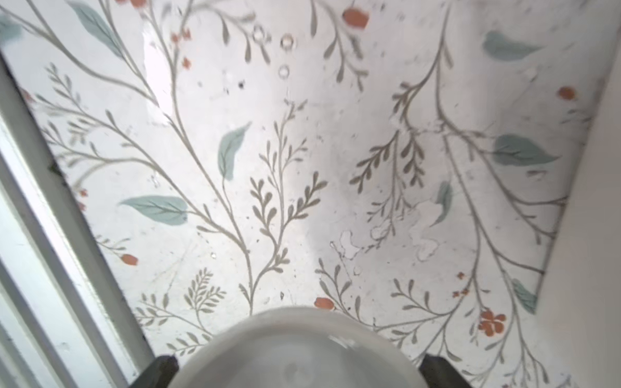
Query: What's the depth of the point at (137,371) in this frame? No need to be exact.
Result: 20 centimetres.
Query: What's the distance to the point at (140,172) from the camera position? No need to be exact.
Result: 17 centimetres.
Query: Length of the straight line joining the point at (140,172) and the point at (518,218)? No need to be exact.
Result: 19 centimetres.
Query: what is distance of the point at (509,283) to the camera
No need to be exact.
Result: 19 centimetres.
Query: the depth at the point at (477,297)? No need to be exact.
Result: 19 centimetres.
